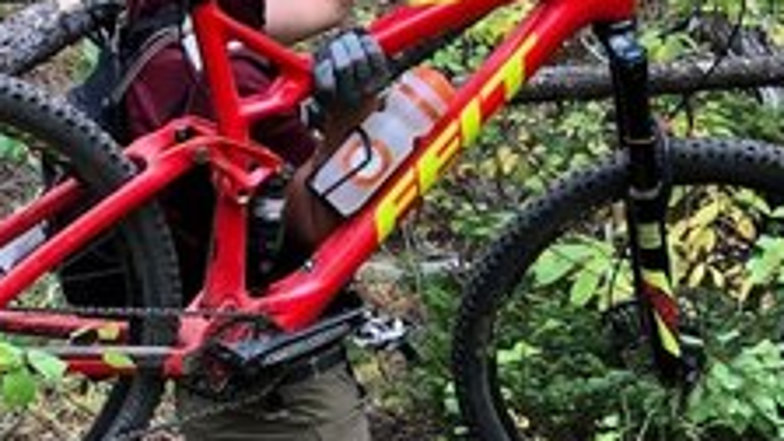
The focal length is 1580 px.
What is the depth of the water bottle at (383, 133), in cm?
325.6
